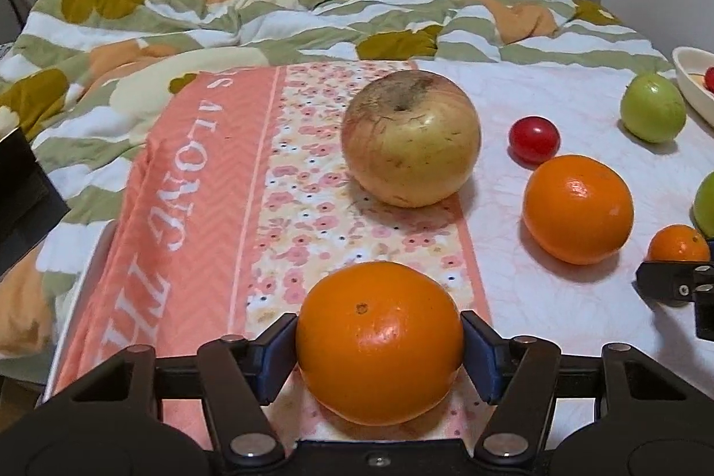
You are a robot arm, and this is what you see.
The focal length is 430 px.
Prompt: Determine whether the red cherry tomato near (531, 136) or the large orange near (379, 344) is closer to the camera.
Response: large orange

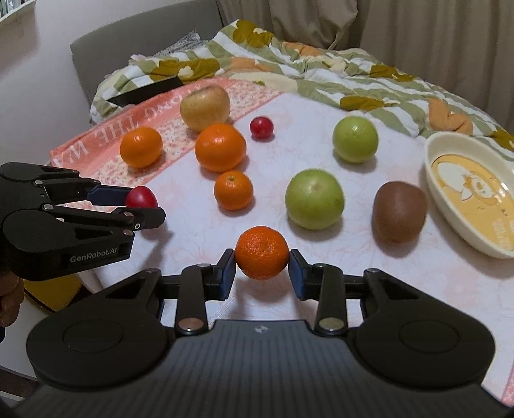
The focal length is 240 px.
Prompt: Determine whether the small red tomato near (261, 126) or the kiwi is closer to the camera.
Response: kiwi

